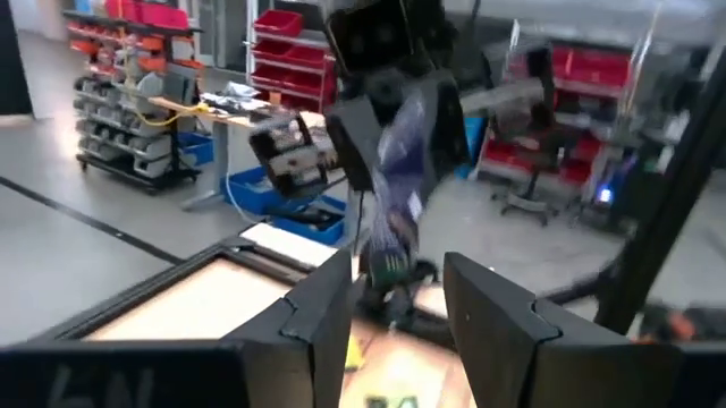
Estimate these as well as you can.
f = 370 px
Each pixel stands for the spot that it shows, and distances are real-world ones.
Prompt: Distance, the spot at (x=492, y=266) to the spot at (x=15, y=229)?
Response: 3.07 metres

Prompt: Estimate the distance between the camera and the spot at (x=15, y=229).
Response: 2.17 metres

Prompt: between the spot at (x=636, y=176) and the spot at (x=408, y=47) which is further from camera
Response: the spot at (x=636, y=176)

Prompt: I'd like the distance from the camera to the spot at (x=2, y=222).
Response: 2.22 metres

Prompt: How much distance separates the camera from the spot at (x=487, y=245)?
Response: 2.98 metres

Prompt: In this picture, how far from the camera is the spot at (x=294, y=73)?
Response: 4.59 metres

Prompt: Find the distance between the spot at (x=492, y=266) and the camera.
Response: 2.67 metres

